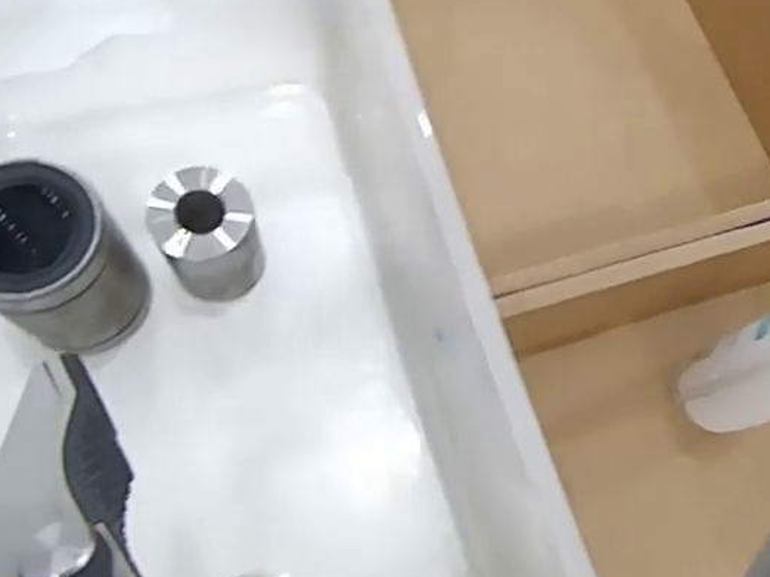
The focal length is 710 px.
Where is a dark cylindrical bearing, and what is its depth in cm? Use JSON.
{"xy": [27, 236], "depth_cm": 25.7}
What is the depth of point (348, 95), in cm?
30.2
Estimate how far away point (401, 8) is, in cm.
36.0
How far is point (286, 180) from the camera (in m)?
0.323
